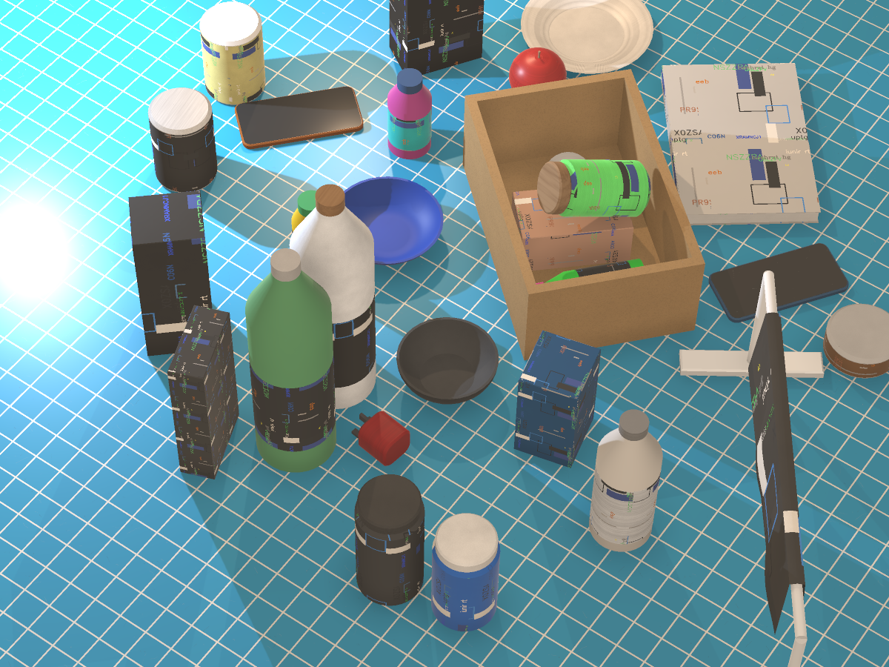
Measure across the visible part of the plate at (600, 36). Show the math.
Actual span ~ 16.1 cm
Edge pixels: (523, 36), (652, 36)
Span in pixels = 652 - 523 = 129 px
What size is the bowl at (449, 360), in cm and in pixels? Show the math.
Actual span ~ 11.3 cm
Edge pixels: (396, 360), (498, 360)
Span in pixels = 498 - 396 = 102 px
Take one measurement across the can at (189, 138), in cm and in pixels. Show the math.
Actual span ~ 7.2 cm
Edge pixels: (152, 142), (214, 136)
Span in pixels = sqrt((214 - 152)**2 + (142 - 136)**2) = 62 px
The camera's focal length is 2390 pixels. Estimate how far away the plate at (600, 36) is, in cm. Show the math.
Distance = focal length * actual span / span in pixels = 2390 * 16.1 / 129 = 298.3 cm
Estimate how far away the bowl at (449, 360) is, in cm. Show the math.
Distance = focal length * actual span / span in pixels = 2390 * 11.3 / 102 = 264.8 cm
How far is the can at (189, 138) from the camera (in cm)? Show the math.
Distance = focal length * actual span / span in pixels = 2390 * 7.2 / 62 = 277.5 cm
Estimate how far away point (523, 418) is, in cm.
255.6
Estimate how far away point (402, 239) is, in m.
2.781
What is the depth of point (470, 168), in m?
2.808
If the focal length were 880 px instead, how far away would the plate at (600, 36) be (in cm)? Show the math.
Distance = focal length * actual span / span in pixels = 880 * 16.1 / 129 = 109.8 cm
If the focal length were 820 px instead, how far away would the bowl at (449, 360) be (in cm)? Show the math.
Distance = focal length * actual span / span in pixels = 820 * 11.3 / 102 = 90.8 cm
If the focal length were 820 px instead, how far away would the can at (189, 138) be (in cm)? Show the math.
Distance = focal length * actual span / span in pixels = 820 * 7.2 / 62 = 95.2 cm
